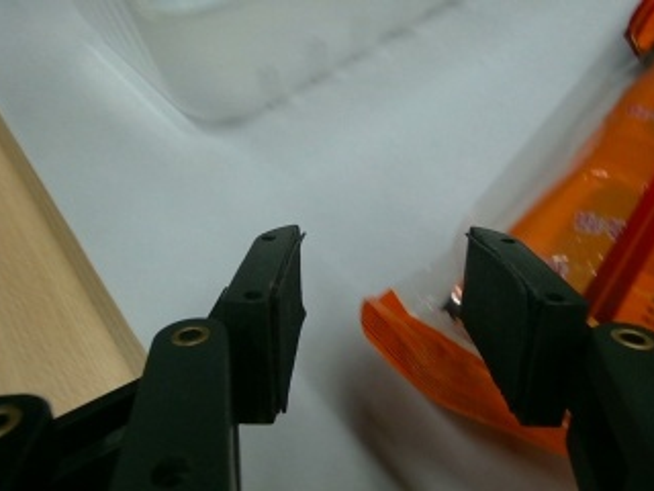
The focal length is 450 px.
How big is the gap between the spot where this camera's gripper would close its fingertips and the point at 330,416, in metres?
0.043

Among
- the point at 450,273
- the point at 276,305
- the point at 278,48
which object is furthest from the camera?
the point at 278,48

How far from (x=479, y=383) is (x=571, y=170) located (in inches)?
3.07

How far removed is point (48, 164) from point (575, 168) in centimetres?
19.5

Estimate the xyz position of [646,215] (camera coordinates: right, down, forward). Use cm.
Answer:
(8.8, -0.8, 11.8)

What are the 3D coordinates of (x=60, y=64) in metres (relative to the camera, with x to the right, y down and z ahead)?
(-0.129, -0.088, 0.219)

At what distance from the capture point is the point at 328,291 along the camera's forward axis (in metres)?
0.140

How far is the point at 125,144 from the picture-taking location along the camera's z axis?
0.606 feet

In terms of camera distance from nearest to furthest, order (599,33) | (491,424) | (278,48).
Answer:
(491,424)
(278,48)
(599,33)

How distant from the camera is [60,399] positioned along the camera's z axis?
135mm

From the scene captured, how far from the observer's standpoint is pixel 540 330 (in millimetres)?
69

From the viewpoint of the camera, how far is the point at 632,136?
5.37 inches

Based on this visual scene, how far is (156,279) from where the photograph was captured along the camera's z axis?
148mm

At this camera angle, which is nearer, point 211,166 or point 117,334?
point 117,334

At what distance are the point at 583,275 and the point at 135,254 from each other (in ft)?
0.451

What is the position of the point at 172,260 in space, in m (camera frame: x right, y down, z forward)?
(-0.051, 0.005, 0.151)

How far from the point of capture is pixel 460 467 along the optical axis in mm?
111

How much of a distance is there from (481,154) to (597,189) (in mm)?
49

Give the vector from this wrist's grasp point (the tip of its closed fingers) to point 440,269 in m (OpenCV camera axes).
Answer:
(0.023, 0.001, 0.029)

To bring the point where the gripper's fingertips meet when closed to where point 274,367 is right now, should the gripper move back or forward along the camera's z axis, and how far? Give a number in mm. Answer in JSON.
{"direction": "back", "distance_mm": 36}

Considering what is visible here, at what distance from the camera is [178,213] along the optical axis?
0.162 m

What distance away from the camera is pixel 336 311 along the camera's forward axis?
5.37 inches

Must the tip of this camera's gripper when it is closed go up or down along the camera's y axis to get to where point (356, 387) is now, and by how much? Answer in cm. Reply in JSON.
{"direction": "down", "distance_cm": 3.3}

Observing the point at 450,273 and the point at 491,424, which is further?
the point at 450,273

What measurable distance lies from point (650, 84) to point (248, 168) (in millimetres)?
149

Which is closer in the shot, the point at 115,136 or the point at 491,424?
the point at 491,424

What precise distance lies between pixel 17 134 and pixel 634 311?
0.234 m
